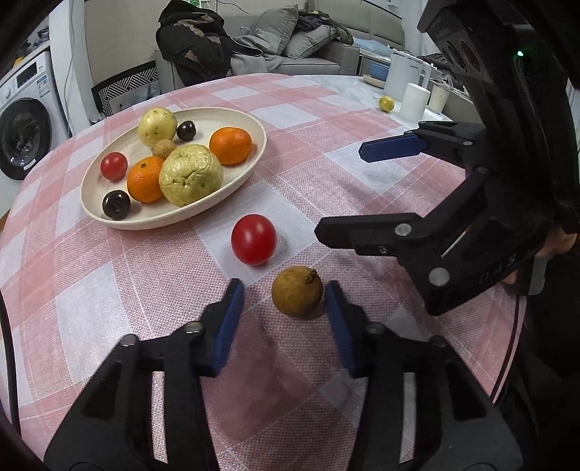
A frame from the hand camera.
[request] Are the camera and pixel [344, 155] less than 500 millimetres apart? Write 1 for yes and 0 for no.
[reply] 1
[request] Quick one: depth of pixel [169, 313]?
[reply] The scene depth at pixel [169, 313] is 116 millimetres.
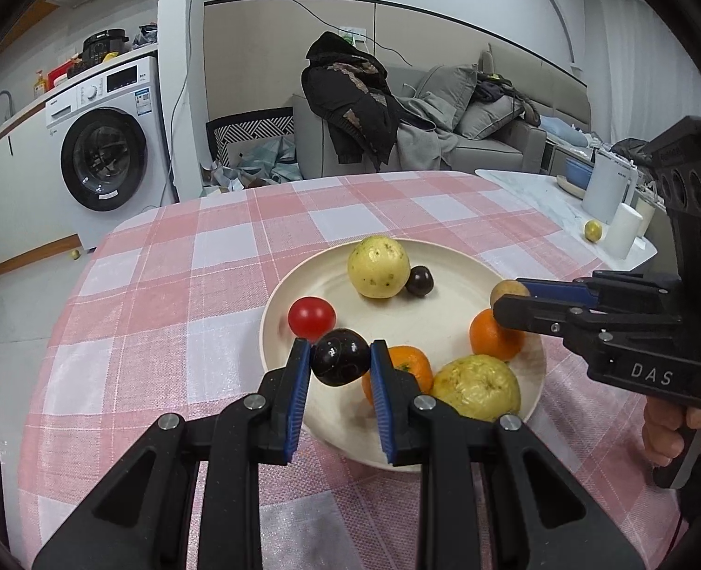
[request] Are the camera and pixel [199, 201] less than 590 millimetres apart? Write 1 for yes and 0 for no.
[reply] 1
[request] Quick one: depth of pixel [443, 426]?
[reply] The scene depth at pixel [443, 426] is 69 millimetres.
